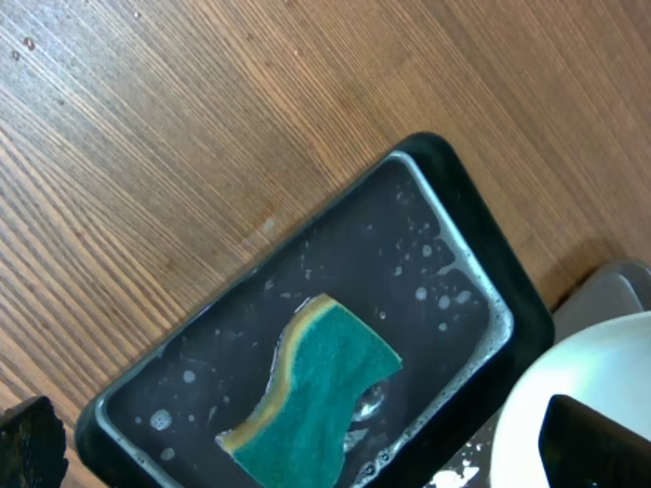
1. does pixel <479, 331> sit closer to the lens than pixel <21, 36> does
No
2. does pixel <85, 181> sit closer to the lens than pixel <430, 289> does
Yes
3. does pixel <177, 260> sit closer to the lens than pixel <398, 33> does
Yes
